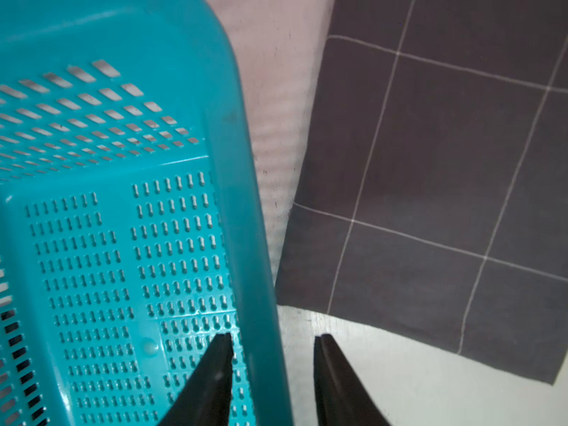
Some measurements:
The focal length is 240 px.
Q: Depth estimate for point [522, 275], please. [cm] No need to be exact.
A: It's 17 centimeters away.
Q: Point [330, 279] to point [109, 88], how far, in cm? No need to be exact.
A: The distance is about 17 centimeters.
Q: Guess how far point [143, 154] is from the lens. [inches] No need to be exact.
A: Around 6 inches.
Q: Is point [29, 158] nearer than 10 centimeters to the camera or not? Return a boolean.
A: false
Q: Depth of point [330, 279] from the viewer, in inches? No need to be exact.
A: The depth is 7 inches.
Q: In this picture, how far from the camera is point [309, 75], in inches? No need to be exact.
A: About 6 inches from the camera.
